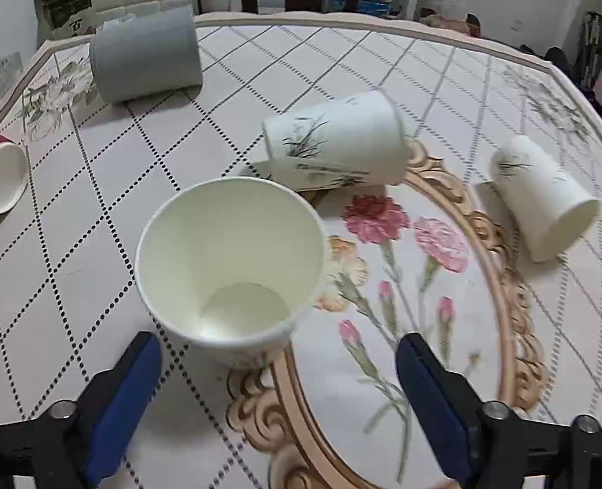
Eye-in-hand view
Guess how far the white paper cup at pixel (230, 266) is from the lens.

approx. 19.9 cm

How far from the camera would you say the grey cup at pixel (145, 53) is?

approx. 25.9 cm

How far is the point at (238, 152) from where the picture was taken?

approx. 27.9 cm

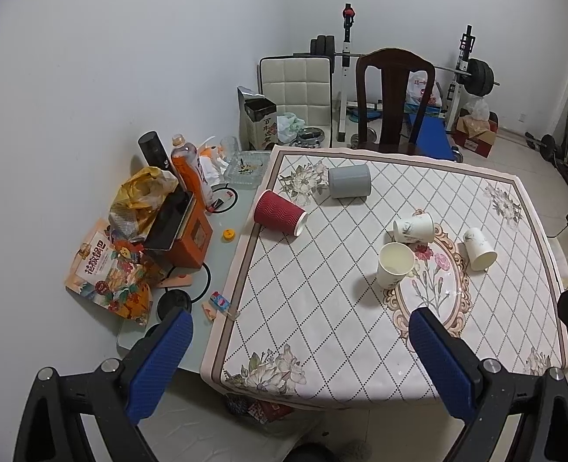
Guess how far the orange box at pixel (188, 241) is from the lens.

approx. 55.8 cm

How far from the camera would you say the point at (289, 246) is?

approx. 62.8 cm

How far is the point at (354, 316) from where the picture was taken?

approx. 50.8 cm

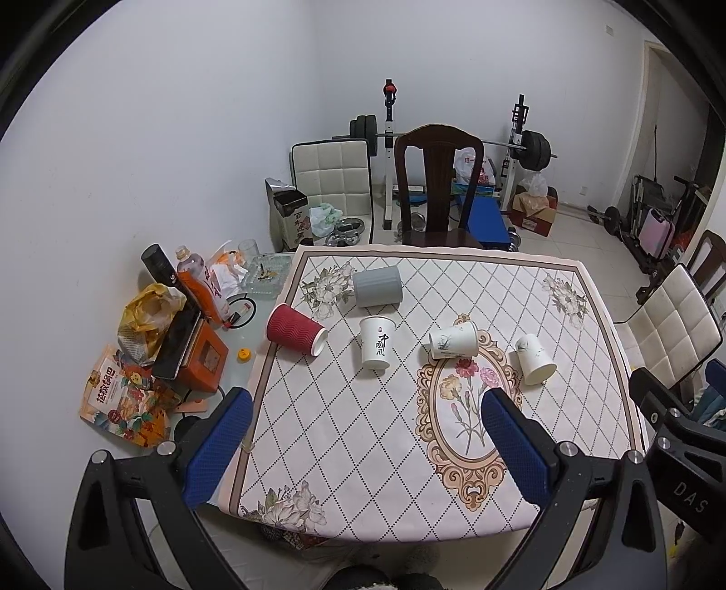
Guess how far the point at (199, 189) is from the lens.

approx. 65.5 cm

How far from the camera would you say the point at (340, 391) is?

approx. 52.0 cm

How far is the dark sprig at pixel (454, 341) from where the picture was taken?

approx. 50.8 cm

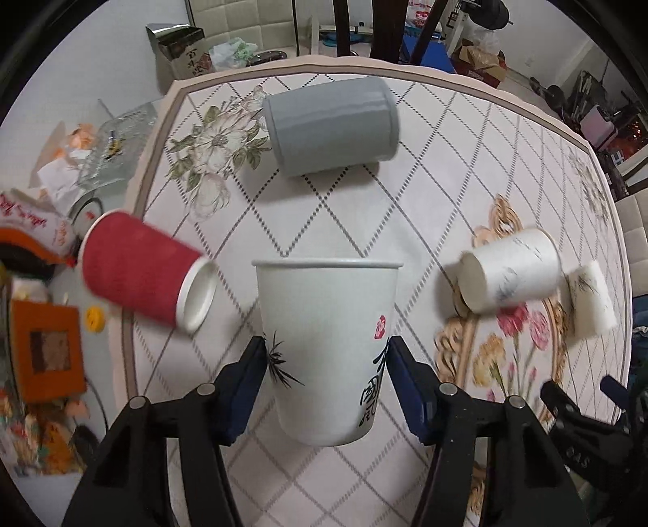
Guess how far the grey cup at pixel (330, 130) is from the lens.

approx. 16.4 cm

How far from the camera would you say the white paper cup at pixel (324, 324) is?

approx. 8.5 cm

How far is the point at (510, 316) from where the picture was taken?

approx. 20.7 cm

